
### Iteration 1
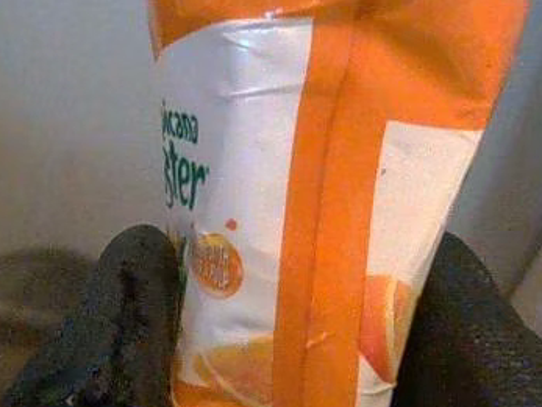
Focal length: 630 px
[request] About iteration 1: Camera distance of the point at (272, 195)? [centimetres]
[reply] 6.4 centimeters

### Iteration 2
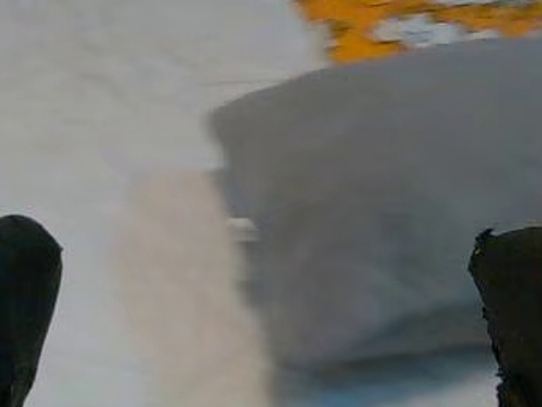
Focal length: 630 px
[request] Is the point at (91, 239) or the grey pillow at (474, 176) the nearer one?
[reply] the grey pillow at (474, 176)

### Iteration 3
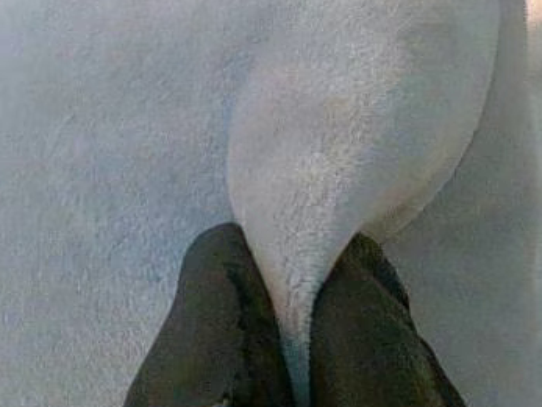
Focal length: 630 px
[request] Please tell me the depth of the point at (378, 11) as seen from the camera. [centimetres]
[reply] 10.0 centimeters
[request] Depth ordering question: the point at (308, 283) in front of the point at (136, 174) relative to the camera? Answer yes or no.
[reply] yes
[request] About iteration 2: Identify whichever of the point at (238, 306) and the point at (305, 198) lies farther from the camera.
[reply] the point at (238, 306)
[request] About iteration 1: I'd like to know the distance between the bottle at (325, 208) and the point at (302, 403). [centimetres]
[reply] 2.1 centimeters
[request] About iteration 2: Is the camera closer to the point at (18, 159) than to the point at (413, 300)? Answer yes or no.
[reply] no
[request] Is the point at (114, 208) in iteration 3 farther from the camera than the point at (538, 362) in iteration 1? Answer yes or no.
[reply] yes
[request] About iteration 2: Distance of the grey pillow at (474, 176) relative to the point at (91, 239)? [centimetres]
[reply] 25.6 centimeters
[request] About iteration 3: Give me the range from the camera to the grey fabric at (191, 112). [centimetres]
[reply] 10.9 centimeters
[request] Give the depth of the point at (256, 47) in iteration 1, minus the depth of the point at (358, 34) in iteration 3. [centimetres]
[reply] -3.7 centimeters
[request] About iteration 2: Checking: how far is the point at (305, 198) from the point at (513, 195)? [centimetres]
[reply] 9.8 centimeters
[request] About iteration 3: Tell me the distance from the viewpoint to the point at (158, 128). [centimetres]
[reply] 10.9 centimeters
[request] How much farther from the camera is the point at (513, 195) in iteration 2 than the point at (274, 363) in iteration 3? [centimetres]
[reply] 24.6 centimeters
